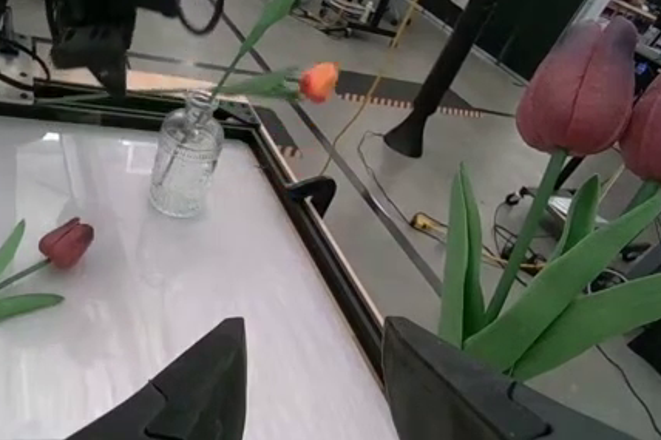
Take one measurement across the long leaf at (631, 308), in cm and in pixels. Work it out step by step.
Real size ≈ 1.5 cm
Endpoints: (621, 285), (639, 326)
Size in pixels = sqrt((639 - 621)^2 + (326 - 285)^2) = 45 px
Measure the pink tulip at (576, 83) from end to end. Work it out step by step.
Real size ≈ 4.1 cm
Endpoints: (570, 152), (583, 23)
Size in pixels = sqrt((583 - 570)^2 + (152 - 23)^2) = 130 px
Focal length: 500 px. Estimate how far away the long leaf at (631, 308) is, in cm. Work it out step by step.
Distance from the camera = focal length * real size / size in pixels = 500 * 1.5 / 45 = 16.7 cm
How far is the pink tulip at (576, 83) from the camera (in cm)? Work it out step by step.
Distance from the camera = focal length * real size / size in pixels = 500 * 4.1 / 130 = 15.8 cm
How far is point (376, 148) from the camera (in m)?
3.02
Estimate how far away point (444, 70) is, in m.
2.94
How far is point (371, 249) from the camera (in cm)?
218.8
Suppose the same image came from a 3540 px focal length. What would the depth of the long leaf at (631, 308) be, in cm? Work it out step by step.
Distance from the camera = focal length * real size / size in pixels = 3540 * 1.5 / 45 = 118.0 cm
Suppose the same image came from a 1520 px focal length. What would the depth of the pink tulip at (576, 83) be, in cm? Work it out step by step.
Distance from the camera = focal length * real size / size in pixels = 1520 * 4.1 / 130 = 47.9 cm
